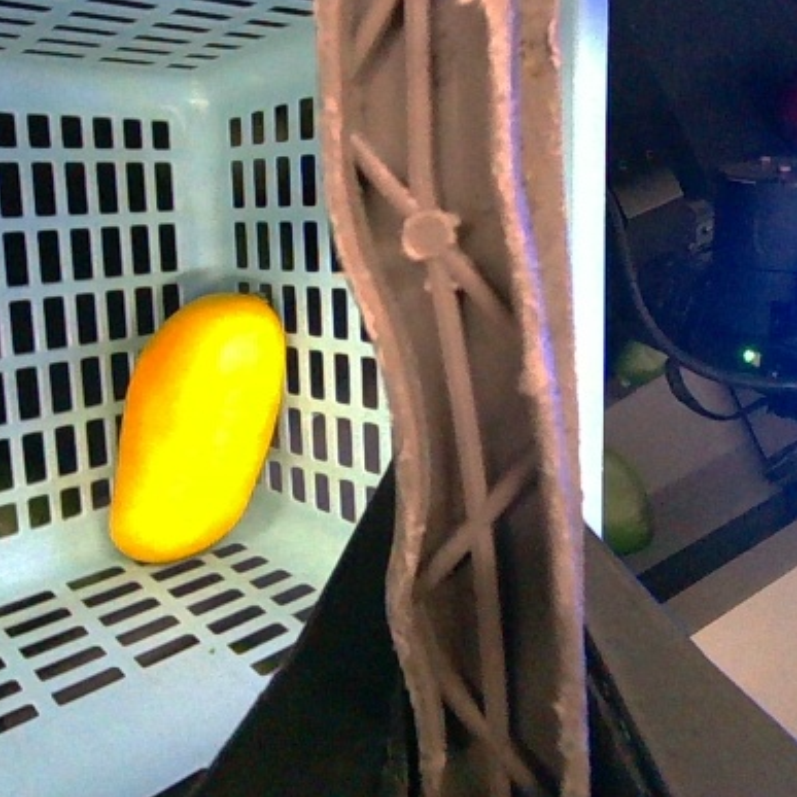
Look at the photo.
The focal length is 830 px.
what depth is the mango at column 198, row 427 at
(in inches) 12.6 inches
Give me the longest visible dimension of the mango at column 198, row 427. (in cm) 10.9 centimeters
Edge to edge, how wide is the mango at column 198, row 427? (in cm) 6.0 centimeters
